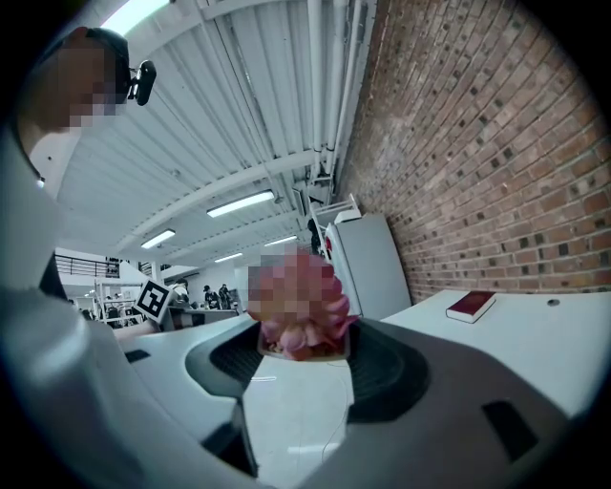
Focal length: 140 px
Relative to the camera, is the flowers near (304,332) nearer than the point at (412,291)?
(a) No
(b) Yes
b
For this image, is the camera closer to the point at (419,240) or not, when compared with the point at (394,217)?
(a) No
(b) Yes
b
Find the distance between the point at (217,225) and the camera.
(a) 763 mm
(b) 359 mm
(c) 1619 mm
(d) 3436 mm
d
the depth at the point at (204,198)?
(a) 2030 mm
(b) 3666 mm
a
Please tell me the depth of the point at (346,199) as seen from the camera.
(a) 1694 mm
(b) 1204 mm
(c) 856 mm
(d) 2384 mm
d
